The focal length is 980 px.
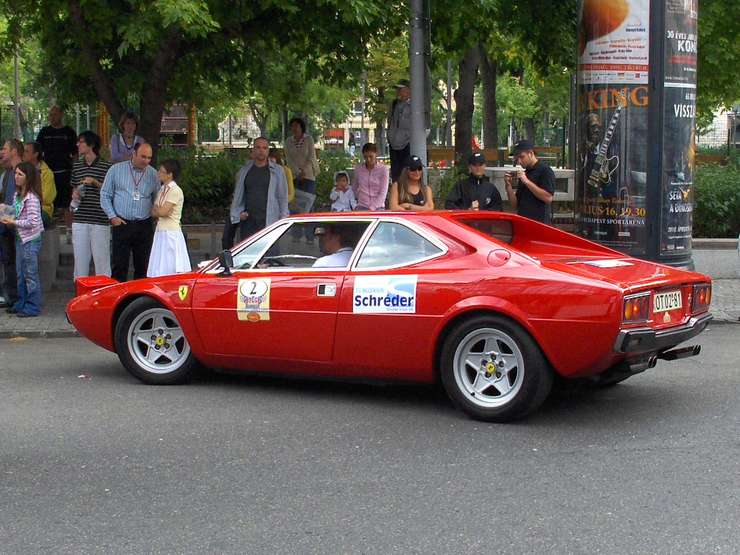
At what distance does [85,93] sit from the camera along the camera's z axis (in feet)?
49.6

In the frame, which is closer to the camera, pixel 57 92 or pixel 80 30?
pixel 80 30

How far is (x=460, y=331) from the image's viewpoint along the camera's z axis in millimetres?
6078

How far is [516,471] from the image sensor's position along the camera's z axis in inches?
201

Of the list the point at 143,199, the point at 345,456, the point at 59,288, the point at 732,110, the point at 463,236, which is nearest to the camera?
the point at 345,456

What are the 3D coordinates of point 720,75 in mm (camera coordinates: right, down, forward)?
(7276, -4207, 20281)

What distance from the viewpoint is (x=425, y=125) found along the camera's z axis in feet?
37.4

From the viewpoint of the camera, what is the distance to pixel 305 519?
4.43 metres

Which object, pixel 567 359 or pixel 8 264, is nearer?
pixel 567 359

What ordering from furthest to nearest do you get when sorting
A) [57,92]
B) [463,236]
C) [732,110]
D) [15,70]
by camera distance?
[732,110] → [15,70] → [57,92] → [463,236]

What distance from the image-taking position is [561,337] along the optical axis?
5.77 m

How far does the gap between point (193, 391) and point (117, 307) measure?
0.93 meters

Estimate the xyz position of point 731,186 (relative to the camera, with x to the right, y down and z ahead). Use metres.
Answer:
(5.48, -1.39, 14.80)

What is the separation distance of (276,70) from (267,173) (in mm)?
9115

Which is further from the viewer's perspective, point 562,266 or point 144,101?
point 144,101

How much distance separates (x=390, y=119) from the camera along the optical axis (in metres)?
13.1

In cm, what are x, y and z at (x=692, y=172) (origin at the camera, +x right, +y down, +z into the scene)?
(388, -127, 1177)

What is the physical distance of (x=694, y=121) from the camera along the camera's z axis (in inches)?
461

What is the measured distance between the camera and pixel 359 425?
611 cm

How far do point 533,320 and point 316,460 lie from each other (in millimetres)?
1556

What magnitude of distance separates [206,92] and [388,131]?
17.3 feet

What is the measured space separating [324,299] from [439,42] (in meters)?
8.70

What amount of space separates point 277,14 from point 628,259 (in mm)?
6863
